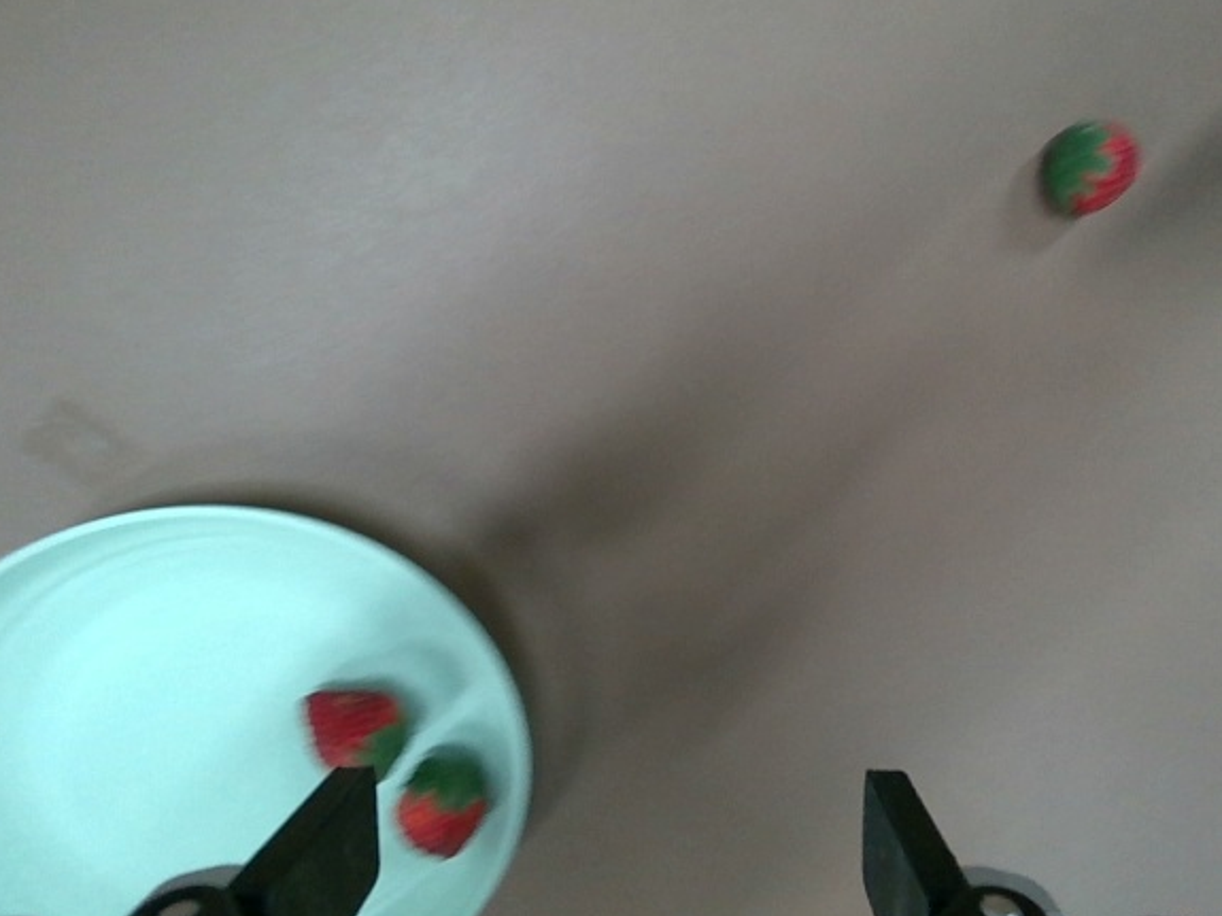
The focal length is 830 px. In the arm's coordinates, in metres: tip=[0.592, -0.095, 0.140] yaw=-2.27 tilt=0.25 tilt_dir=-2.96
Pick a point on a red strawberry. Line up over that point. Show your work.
Red strawberry: pixel (445, 804)
Spot straight below the gripper: (570, 548)
Gap right in the picture ≈ -0.049 m
Gap up in the picture ≈ -0.078 m
Picture right, in the arm's axes = (cos(yaw), sin(yaw)) = (cos(-2.27), sin(-2.27)) = (-0.644, -0.765)
Picture up, in the arm's axes = (-sin(yaw), cos(yaw)) = (0.765, -0.644)
Move = gap right * picture right + gap up * picture up = -0.049 * (-0.644, -0.765) + (-0.078) * (0.765, -0.644) = (-0.028, 0.088) m
Target = tip + move = (0.592, -0.095) + (-0.028, 0.088) = (0.564, -0.007) m
Distance to move = sqrt((-0.028)^2 + 0.088^2) = 0.092 m
Lined up already (within 0.02 m)? 0.092 >= 0.02, so no
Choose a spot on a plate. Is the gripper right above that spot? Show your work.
Plate: pixel (162, 640)
Spot straight below the gripper: (570, 548)
Gap right in the picture ≈ -0.139 m
Gap up in the picture ≈ -0.019 m
Picture right, in the arm's axes = (cos(yaw), sin(yaw)) = (cos(-2.27), sin(-2.27)) = (-0.644, -0.765)
Picture up, in the arm's axes = (-sin(yaw), cos(yaw)) = (0.765, -0.644)
Move = gap right * picture right + gap up * picture up = -0.139 * (-0.644, -0.765) + (-0.019) * (0.765, -0.644) = (0.075, 0.119) m
Target = tip + move = (0.592, -0.095) + (0.075, 0.119) = (0.667, 0.024) m
Distance to move = sqrt(0.075^2 + 0.119^2) = 0.141 m
Lined up (within 0.02 m)? 0.141 >= 0.02, so no
